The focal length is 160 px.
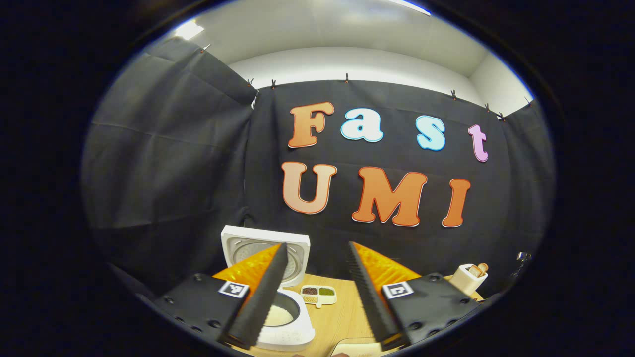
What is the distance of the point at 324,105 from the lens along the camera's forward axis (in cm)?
91.2

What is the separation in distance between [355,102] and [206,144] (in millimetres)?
910

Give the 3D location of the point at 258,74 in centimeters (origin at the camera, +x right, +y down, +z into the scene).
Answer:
(-53.8, -107.7, 105.6)

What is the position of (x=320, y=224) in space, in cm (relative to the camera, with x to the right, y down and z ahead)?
(1.4, 28.5, 84.6)

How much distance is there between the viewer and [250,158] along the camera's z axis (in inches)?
39.83

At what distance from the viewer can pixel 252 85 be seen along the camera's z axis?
1060mm

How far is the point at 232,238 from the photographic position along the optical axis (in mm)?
359

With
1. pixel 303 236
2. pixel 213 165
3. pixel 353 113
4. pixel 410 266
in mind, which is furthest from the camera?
pixel 353 113

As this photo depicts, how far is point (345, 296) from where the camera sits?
53.4 cm

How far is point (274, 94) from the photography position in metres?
1.015

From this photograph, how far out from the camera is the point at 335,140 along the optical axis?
2.847 ft

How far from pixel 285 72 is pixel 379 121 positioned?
924 mm

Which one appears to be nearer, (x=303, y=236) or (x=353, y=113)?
(x=303, y=236)

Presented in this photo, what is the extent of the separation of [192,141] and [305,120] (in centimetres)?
67.7

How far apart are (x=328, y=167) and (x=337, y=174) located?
0.063 meters

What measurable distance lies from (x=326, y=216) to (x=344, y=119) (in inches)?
25.39

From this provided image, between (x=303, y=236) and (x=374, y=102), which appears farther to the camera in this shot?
(x=374, y=102)

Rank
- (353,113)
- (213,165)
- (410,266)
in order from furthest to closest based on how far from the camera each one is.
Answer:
(353,113)
(213,165)
(410,266)

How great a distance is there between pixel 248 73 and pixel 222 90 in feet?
2.153

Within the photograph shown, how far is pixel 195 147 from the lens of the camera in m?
0.601

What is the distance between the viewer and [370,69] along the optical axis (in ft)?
3.014

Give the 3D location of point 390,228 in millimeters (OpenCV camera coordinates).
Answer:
(371, 282, 713)

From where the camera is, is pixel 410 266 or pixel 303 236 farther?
pixel 410 266
